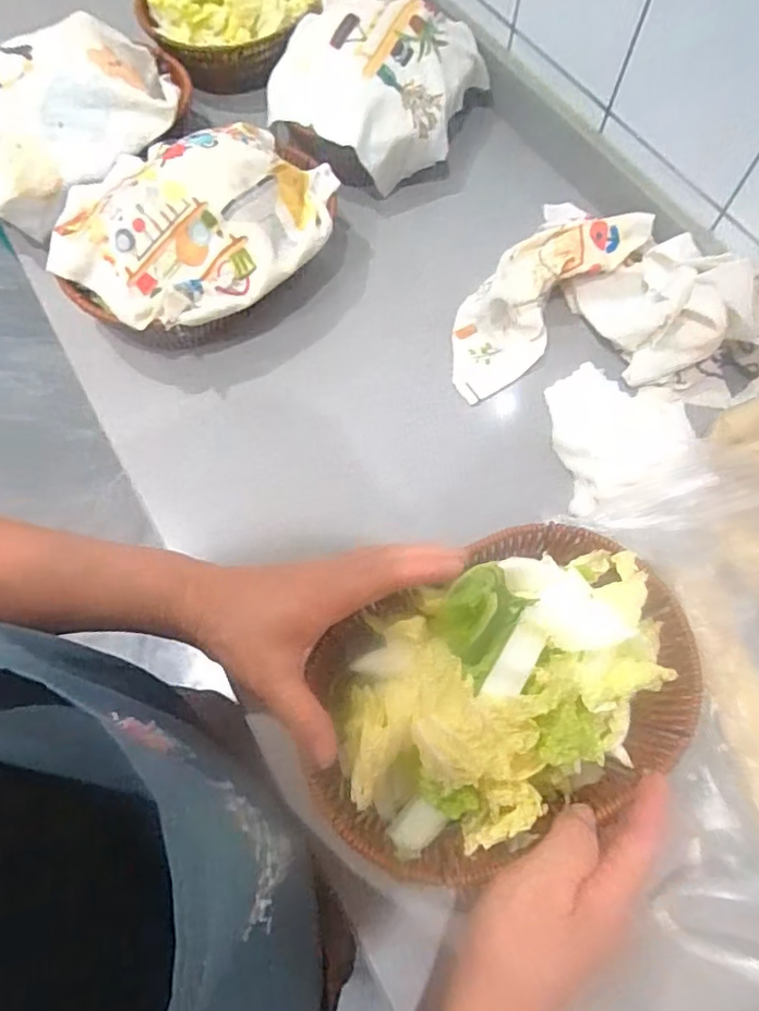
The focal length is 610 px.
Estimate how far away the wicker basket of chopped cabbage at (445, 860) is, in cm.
33.9
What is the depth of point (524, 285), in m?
0.50
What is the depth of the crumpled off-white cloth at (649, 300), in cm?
49.3
